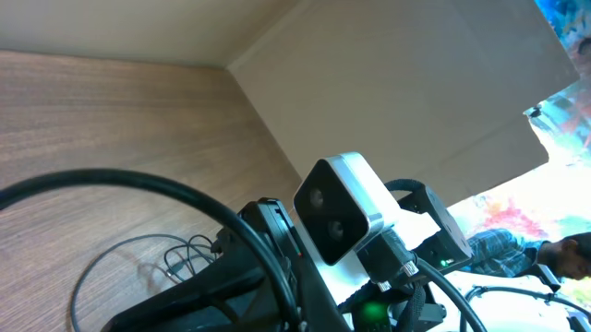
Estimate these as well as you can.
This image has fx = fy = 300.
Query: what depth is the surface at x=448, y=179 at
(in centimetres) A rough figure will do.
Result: I'd estimate 91 cm.
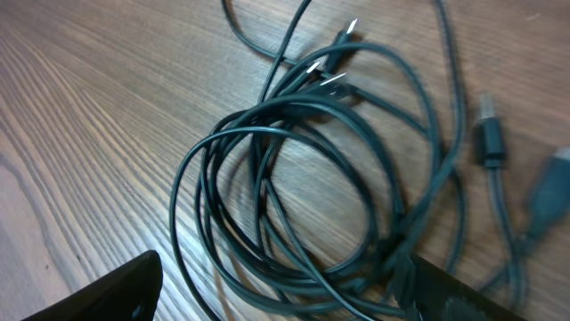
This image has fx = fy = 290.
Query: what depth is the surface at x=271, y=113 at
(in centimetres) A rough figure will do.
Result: I'd estimate 16 cm.
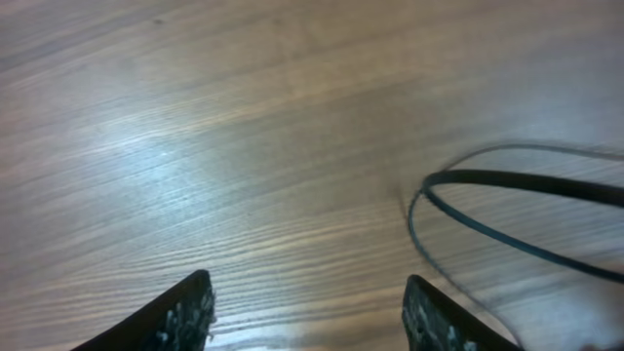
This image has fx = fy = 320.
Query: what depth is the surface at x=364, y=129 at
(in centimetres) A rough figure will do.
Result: I'd estimate 35 cm.
